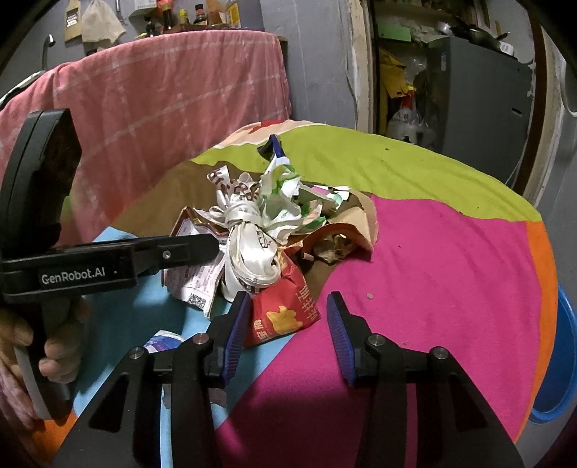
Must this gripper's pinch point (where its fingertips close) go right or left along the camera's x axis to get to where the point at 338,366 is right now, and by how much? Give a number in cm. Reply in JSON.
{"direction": "right", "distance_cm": 2.5}

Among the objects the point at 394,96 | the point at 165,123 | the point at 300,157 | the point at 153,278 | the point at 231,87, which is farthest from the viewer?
the point at 394,96

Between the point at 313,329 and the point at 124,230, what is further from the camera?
the point at 124,230

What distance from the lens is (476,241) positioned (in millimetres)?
128

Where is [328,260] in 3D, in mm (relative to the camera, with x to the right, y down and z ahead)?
(28, 14, 143)

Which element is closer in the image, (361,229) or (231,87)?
(361,229)

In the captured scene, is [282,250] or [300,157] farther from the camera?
[300,157]

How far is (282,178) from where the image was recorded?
13.4cm

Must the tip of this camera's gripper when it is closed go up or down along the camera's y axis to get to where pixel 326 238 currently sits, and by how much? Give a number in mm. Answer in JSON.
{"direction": "up", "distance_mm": 37}

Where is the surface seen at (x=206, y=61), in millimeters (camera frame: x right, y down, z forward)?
(-149, -333, 292)

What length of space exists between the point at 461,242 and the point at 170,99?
42.3 centimetres

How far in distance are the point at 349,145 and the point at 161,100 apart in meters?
0.30

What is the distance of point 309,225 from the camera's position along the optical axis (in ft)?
0.43

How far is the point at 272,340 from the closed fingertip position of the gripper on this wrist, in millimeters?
28

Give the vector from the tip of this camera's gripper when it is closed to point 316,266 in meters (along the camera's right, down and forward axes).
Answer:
(0.018, -0.019, 0.013)

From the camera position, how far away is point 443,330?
0.10 metres

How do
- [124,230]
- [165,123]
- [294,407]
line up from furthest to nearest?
1. [165,123]
2. [124,230]
3. [294,407]

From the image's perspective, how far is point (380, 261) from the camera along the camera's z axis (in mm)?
140

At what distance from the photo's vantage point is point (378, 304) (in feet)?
0.38

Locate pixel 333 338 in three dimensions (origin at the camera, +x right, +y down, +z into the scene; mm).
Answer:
(24, 50, 102)

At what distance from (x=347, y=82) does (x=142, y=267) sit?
28.18 inches

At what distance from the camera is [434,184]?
185mm

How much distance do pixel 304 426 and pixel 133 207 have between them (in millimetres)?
283

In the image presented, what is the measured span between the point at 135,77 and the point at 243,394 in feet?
1.27

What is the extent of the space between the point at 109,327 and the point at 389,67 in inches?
67.92

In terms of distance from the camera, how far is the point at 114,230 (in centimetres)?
19.9

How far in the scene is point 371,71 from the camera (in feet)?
1.66
